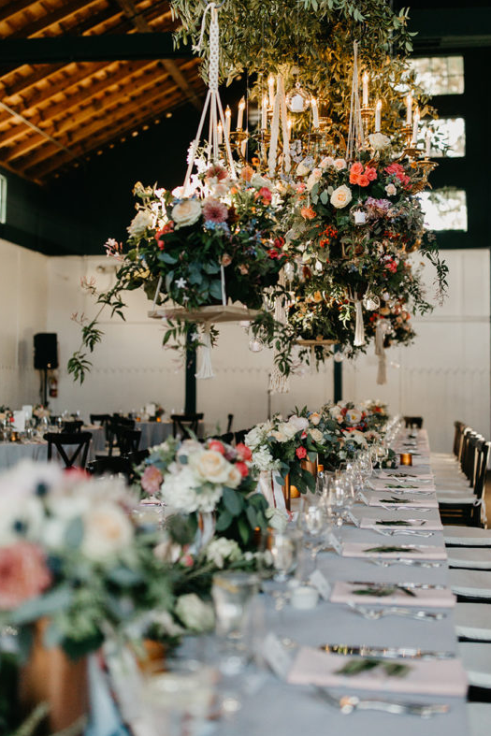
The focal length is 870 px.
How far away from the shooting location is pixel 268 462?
3.24m

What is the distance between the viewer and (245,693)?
53.8 inches

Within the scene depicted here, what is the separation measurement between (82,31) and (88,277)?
31.8 ft

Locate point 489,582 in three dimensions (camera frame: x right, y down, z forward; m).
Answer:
(1.04, 0.91, 3.71)

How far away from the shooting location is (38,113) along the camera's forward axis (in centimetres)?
1332

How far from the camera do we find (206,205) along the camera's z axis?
8.69 feet

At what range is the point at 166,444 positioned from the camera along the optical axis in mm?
2301

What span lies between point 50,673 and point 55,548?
201 millimetres

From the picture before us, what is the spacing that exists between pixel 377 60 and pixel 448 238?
33.6 ft

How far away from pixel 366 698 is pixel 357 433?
3544 mm

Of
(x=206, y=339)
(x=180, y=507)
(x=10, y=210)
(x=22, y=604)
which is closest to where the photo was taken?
(x=22, y=604)

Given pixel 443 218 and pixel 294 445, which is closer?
pixel 294 445

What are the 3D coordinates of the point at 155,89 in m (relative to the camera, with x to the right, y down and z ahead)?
(-1.52, -4.72, 14.59)

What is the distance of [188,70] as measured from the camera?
14.0 metres

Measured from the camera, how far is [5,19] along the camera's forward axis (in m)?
10.3

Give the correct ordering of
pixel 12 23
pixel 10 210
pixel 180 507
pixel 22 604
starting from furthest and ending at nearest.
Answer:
pixel 10 210, pixel 12 23, pixel 180 507, pixel 22 604

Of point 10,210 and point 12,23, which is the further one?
point 10,210

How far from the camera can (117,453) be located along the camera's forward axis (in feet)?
42.6

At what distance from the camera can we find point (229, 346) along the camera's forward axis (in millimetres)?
15324

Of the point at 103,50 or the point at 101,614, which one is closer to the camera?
the point at 101,614

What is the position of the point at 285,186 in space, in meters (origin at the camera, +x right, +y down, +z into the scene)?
(0.20, -0.88, 4.19)

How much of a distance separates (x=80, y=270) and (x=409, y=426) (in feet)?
21.5

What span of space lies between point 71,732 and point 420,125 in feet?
16.7
